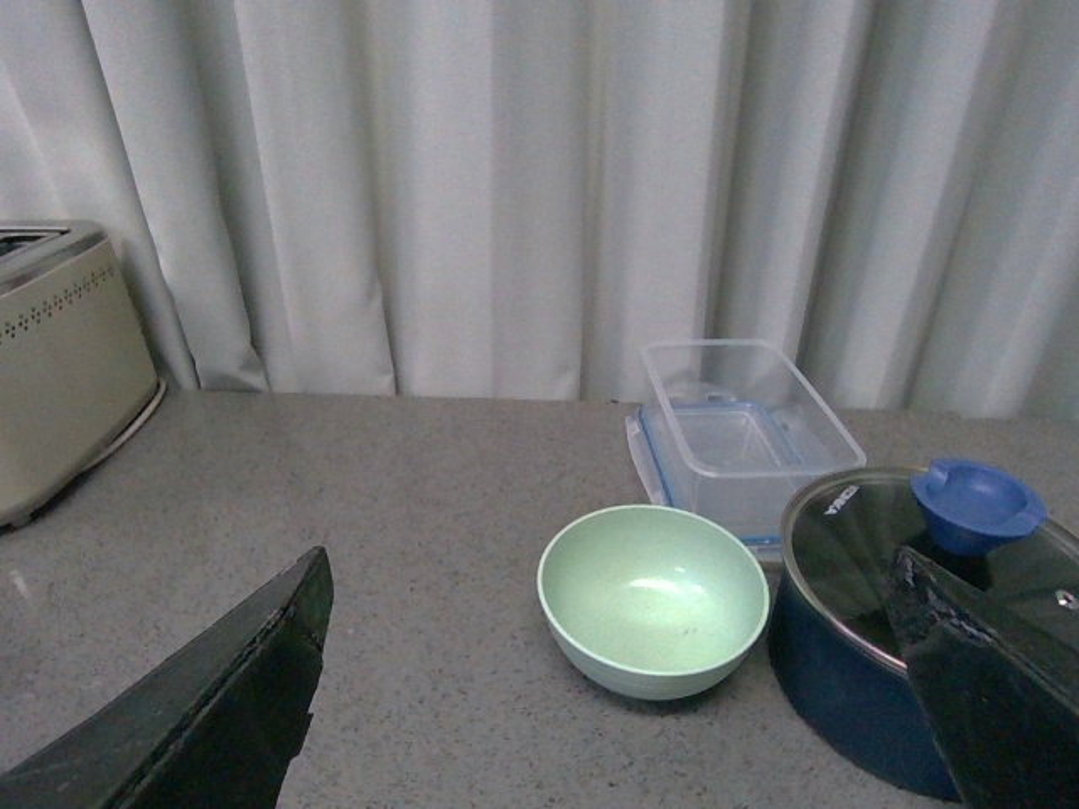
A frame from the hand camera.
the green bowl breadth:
12.7 centimetres.
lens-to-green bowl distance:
44.1 centimetres.
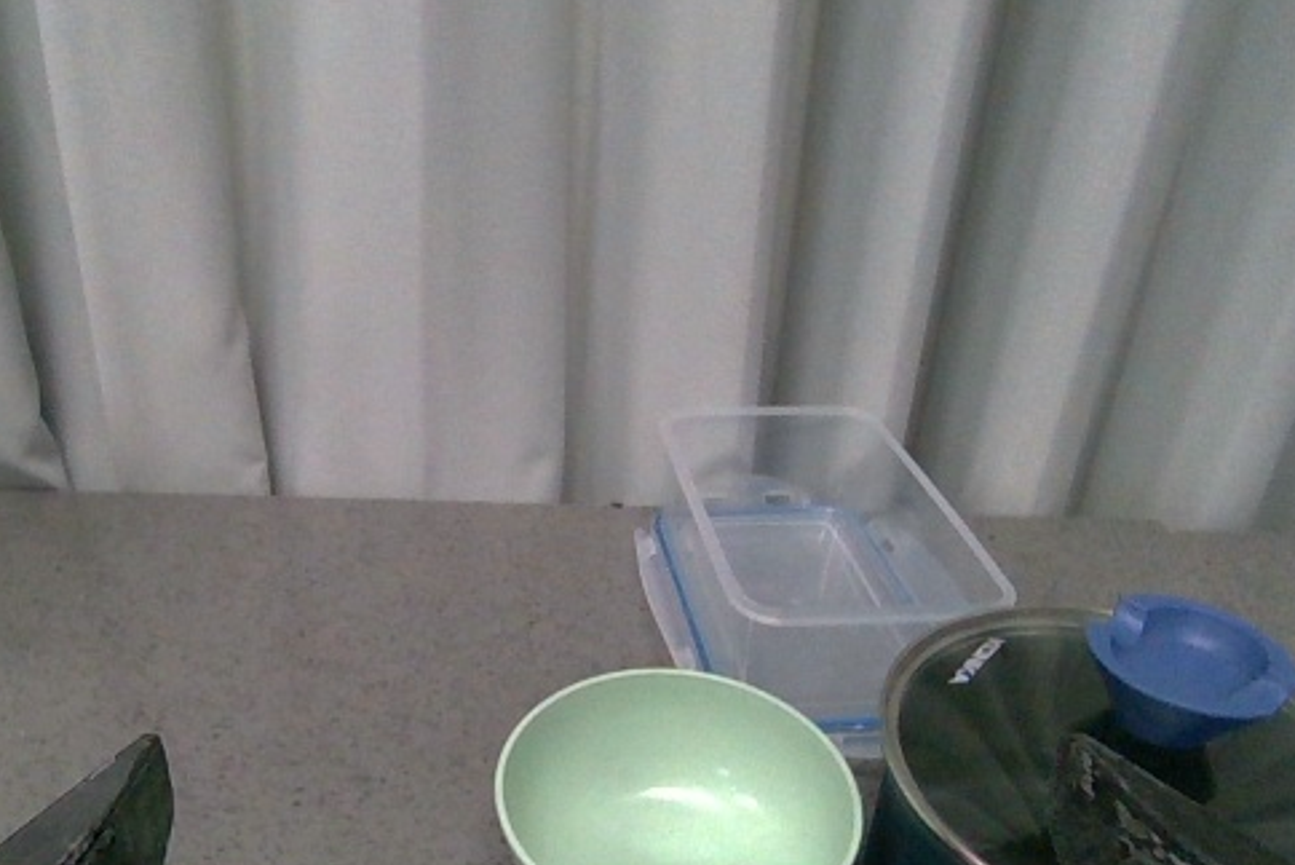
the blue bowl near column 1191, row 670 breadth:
5.1 centimetres.
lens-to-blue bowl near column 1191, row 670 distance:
33.1 centimetres.
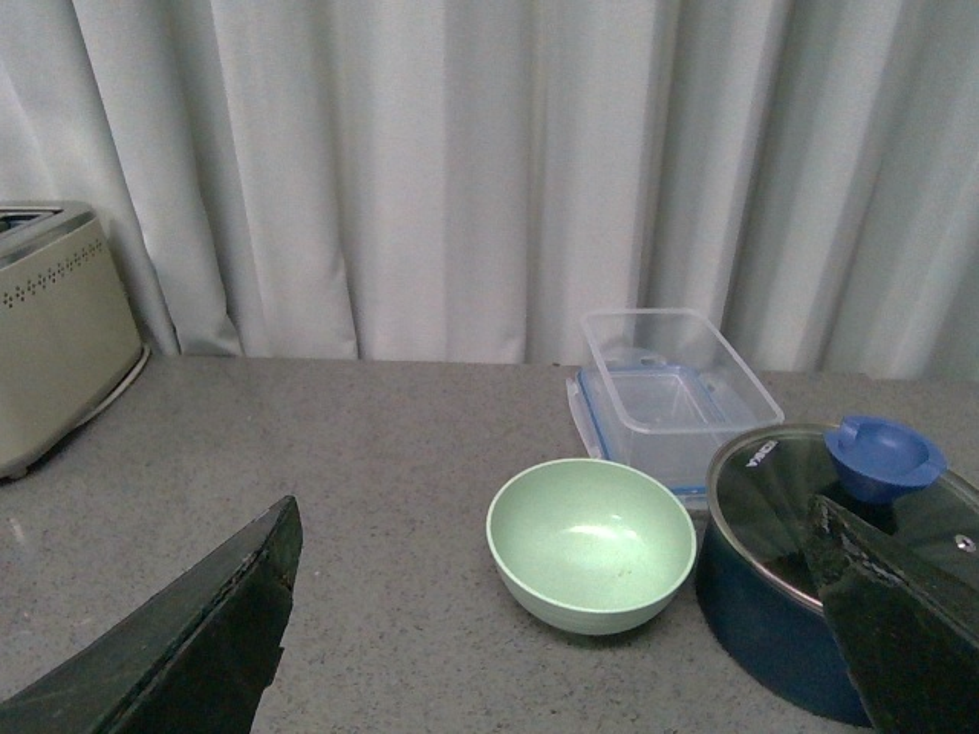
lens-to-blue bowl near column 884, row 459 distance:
33.1 centimetres.
